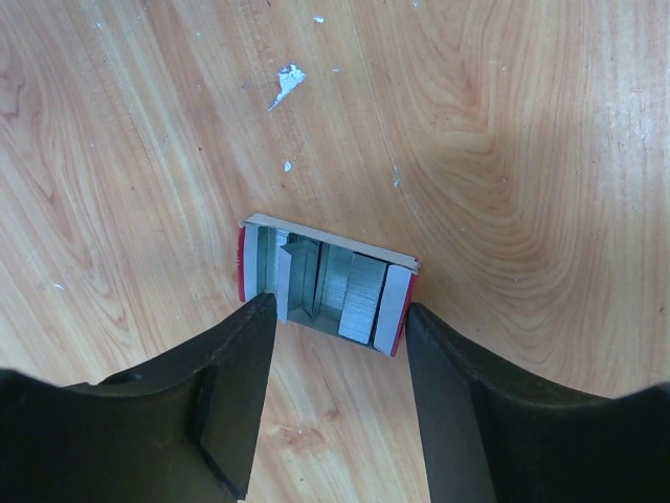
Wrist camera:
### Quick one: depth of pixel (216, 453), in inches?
3.1 inches.

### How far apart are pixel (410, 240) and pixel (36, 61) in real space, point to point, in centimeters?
17.3 centimeters.

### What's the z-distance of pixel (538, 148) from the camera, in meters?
0.115 meters.

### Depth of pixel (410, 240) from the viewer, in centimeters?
14.1 centimeters.

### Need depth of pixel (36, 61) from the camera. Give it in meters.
0.170 meters.

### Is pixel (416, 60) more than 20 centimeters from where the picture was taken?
No.

